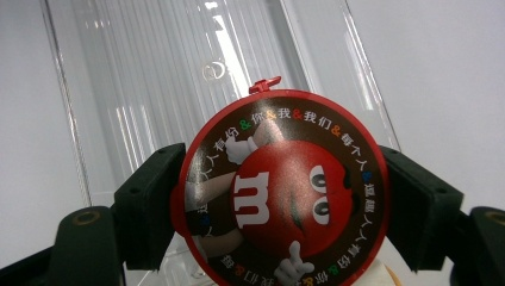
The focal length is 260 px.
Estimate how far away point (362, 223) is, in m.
0.068
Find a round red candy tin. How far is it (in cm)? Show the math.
Location: (281, 197)
Edge pixels: (180, 181), (386, 185)
Span in the image = √((386 − 180)² + (185 − 181)²) = 206 px
Actual span ≈ 5.5 cm
Distance from the camera = focal length × actual span / span in the image = 260 × 5.5 / 206 = 6.9 cm
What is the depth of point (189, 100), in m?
0.202
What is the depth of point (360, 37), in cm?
22.6
